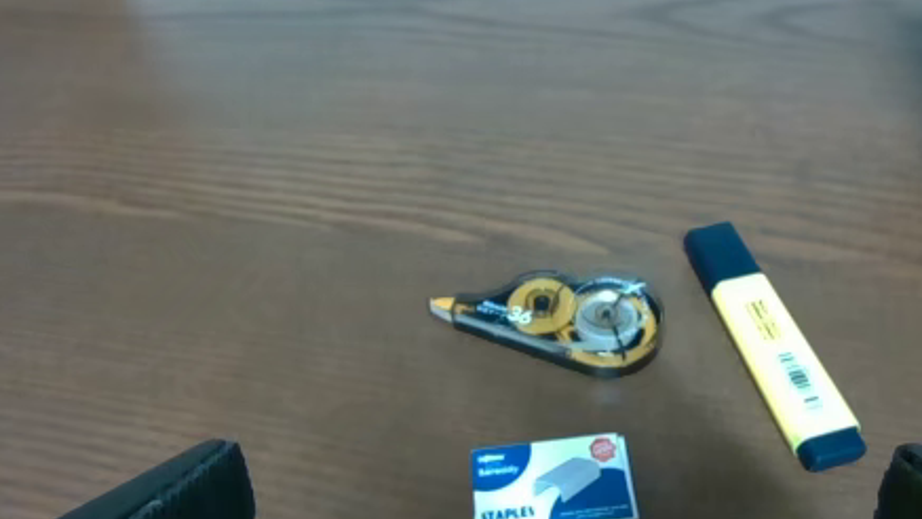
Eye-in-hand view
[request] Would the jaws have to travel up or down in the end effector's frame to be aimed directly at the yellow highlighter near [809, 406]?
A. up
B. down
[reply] B
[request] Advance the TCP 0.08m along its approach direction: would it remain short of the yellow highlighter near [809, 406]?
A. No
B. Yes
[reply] B
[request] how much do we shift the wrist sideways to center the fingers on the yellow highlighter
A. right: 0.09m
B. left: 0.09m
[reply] A
